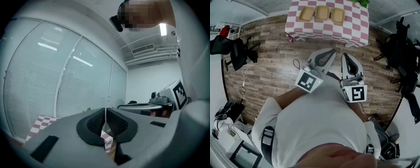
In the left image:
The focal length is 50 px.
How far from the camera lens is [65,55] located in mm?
622

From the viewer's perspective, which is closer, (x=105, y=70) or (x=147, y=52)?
(x=105, y=70)

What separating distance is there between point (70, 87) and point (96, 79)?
1.754ft

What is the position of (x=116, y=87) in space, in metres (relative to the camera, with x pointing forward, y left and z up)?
(1.501, -0.345, -0.126)

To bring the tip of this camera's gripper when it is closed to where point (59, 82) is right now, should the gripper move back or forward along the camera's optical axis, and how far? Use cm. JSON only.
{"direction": "forward", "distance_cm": 44.6}

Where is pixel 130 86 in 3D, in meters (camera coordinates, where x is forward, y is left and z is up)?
(1.979, -1.066, -0.132)

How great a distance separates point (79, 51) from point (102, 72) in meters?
0.700

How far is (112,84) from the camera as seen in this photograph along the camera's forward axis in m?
1.393

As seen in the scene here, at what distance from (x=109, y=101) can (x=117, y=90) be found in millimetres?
458

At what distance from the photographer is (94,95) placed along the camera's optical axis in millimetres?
974

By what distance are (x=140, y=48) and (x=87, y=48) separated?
2116 millimetres

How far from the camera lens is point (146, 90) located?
1564 mm

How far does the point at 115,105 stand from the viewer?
1380 millimetres

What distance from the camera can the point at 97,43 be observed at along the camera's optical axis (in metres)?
1.126

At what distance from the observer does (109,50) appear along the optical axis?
145.2 centimetres

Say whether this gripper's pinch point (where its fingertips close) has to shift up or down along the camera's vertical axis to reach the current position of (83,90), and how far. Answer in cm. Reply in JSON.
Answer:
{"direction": "down", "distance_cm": 7.7}

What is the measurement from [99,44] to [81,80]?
3.814ft

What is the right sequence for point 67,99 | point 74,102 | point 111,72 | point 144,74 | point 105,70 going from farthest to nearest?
point 144,74
point 111,72
point 105,70
point 74,102
point 67,99

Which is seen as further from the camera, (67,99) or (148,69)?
(148,69)

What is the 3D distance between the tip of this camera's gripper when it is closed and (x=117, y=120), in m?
0.046

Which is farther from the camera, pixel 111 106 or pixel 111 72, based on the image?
pixel 111 72

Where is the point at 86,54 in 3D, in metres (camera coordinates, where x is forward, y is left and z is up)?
(0.913, 0.390, 0.610)

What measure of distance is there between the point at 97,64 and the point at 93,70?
211 mm

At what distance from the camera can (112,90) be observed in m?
1.354

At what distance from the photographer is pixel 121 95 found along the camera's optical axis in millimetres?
1678

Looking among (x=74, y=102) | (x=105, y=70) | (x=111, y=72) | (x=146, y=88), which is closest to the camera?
(x=74, y=102)

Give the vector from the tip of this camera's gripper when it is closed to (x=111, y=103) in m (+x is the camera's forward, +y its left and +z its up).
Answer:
(1.170, -0.171, -0.485)
